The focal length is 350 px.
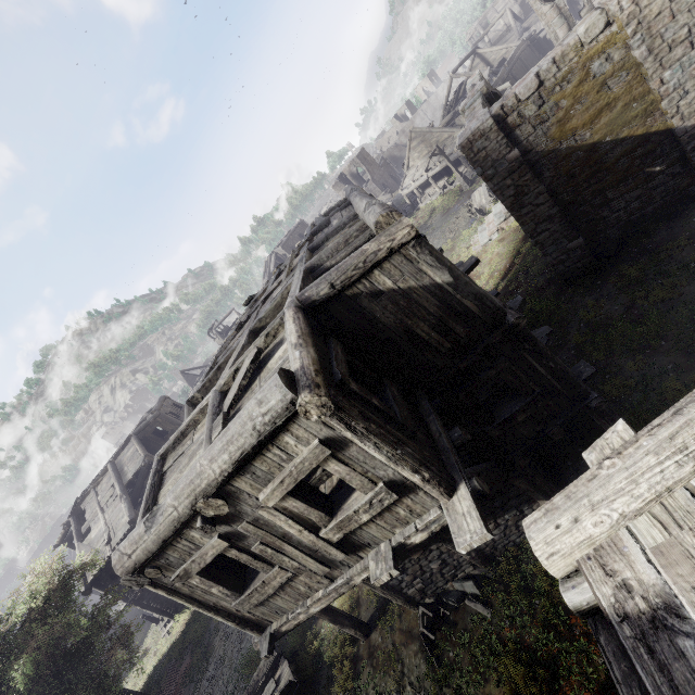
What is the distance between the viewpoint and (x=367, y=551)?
5504 mm

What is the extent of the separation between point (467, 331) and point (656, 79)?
10.2 meters

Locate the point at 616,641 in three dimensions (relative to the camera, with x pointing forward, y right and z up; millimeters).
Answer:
(2162, 1672, -1828)

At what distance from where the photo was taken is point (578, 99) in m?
10.6

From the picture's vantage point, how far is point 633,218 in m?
12.6

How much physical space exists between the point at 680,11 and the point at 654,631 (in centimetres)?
1389

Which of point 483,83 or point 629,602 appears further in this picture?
point 483,83

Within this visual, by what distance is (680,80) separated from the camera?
962 cm

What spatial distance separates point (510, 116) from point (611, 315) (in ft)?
24.5

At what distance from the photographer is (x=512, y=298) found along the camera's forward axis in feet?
57.3

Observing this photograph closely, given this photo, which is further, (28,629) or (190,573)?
(28,629)

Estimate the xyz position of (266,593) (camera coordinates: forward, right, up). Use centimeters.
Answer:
(580, -135, -410)

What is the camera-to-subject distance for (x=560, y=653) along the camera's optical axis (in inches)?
269

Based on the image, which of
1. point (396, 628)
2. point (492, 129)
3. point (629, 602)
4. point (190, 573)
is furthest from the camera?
point (492, 129)

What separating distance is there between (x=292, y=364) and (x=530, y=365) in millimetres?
4856

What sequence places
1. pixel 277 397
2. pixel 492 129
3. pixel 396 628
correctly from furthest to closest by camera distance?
pixel 492 129 → pixel 396 628 → pixel 277 397

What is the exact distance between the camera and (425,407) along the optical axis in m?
6.44

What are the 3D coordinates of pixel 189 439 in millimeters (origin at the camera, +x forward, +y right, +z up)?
(6887, -3131, -1819)

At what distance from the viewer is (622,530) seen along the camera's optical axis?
87.0 inches

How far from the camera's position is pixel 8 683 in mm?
13859

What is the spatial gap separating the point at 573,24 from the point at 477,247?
49.9 feet

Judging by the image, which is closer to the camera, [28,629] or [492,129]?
[492,129]

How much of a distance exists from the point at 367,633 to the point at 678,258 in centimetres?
1531
